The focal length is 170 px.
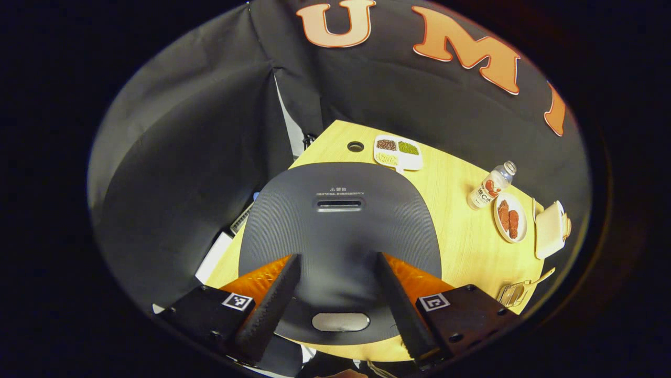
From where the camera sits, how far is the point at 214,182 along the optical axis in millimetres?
660

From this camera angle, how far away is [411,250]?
0.508 ft

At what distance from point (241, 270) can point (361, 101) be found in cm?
68.0

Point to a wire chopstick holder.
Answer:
(511, 293)

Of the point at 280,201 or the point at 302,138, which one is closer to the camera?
the point at 280,201

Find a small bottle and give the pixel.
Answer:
[490, 187]

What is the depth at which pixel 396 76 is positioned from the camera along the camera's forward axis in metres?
0.40

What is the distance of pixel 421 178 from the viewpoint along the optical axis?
439 mm

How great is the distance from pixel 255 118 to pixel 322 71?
0.43 meters

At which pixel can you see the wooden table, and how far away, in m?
[456, 241], 0.314 m

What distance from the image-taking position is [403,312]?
0.07 meters

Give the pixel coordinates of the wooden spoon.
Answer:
(542, 275)

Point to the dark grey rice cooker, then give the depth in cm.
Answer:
(341, 230), 17.3 cm

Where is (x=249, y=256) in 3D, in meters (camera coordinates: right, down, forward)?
(-0.094, 0.081, 0.152)

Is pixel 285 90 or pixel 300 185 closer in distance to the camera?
pixel 300 185

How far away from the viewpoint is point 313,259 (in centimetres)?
15.3

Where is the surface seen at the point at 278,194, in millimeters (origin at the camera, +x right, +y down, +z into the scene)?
(-73, 5, 203)

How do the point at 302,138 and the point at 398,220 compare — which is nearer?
the point at 398,220

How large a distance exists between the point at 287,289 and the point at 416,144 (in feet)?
1.98

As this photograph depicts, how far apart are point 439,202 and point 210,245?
3.734 ft

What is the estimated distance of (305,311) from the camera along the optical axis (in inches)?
4.61

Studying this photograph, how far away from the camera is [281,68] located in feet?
1.94
